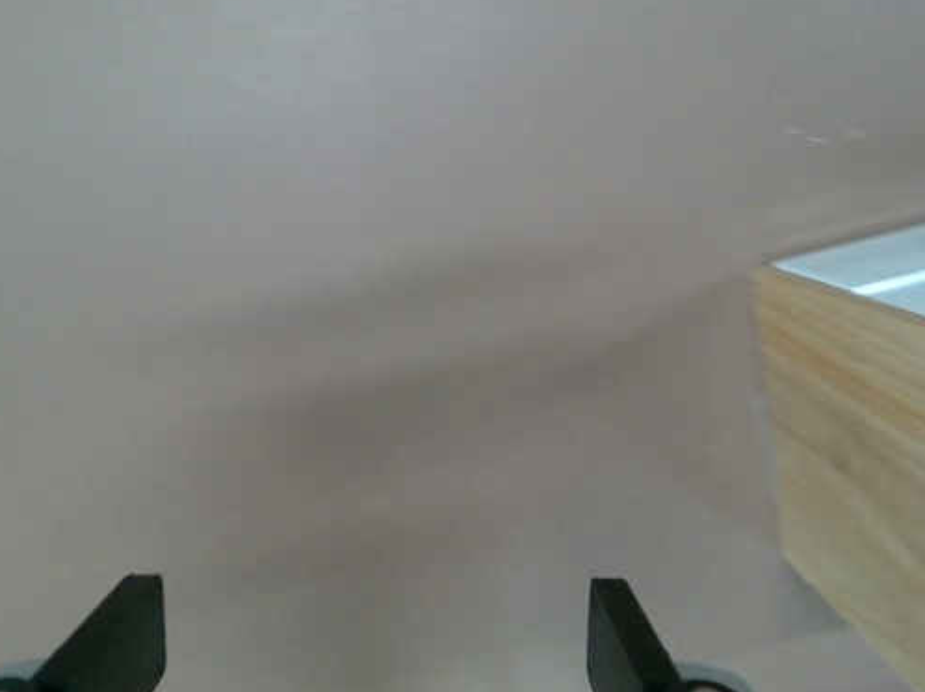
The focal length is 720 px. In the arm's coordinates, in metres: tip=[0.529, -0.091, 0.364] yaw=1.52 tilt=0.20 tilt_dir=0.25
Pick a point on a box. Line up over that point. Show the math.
Box: at (877, 462)
Spot straight below the gripper: (379, 267)
Error right in the picture ≈ 0.300 m
Error up in the picture ≈ -0.105 m
Picture right, in the arm's axes = (cos(yaw), sin(yaw)) = (cos(1.52), sin(1.52)) = (0.051, 0.999)
Picture up, in the arm's axes = (-sin(yaw), cos(yaw)) = (-0.999, 0.051)
Move = error right × picture right + error up × picture up = 0.300 × (0.051, 0.999) + (-0.105) × (-0.999, 0.051) = (0.120, 0.294) m
New position = tip + move = (0.529, -0.091) + (0.120, 0.294) = (0.649, 0.203) m
Distance to move = √(0.120² + 0.294²) = 0.318 m
Lined up to begin with (within 0.02 m)? 0.318 ≥ 0.02, so no
